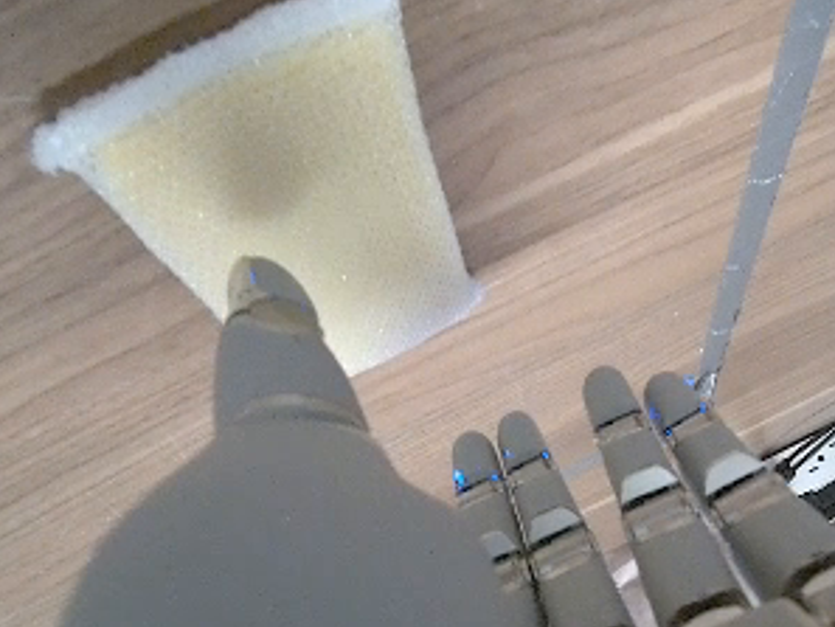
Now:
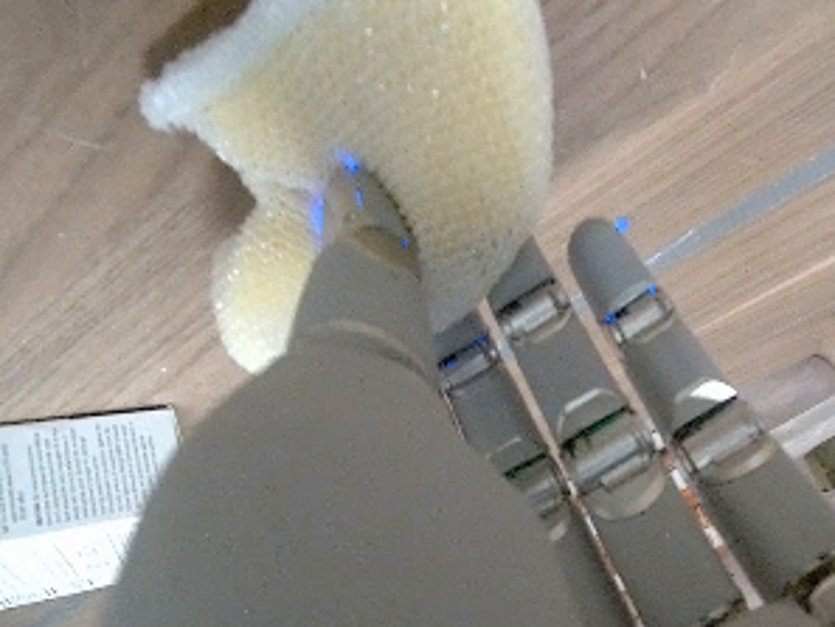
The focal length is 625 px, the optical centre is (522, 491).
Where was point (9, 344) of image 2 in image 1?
out of view
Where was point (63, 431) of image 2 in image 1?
out of view
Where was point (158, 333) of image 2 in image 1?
out of view
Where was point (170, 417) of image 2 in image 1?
out of view
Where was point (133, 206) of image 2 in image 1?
[48, 589]
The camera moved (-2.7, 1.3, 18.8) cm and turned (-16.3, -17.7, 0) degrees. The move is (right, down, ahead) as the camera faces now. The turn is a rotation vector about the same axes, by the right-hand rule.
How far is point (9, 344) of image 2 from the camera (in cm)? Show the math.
Same point in image 1: out of view, so can't triangulate
Depth ≈ 17.5 cm
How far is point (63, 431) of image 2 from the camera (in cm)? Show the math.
Same point in image 1: out of view, so can't triangulate
Depth ≈ 21.4 cm
